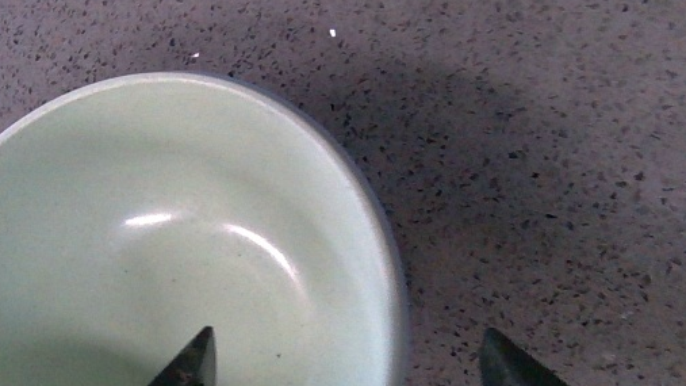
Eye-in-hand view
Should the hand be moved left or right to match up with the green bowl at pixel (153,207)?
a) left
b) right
a
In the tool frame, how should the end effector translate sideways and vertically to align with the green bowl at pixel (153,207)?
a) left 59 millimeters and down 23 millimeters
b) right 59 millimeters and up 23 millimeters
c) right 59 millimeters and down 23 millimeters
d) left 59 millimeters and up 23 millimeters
a
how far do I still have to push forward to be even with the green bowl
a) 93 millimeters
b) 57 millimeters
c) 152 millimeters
a
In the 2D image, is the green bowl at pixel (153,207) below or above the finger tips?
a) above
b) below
a
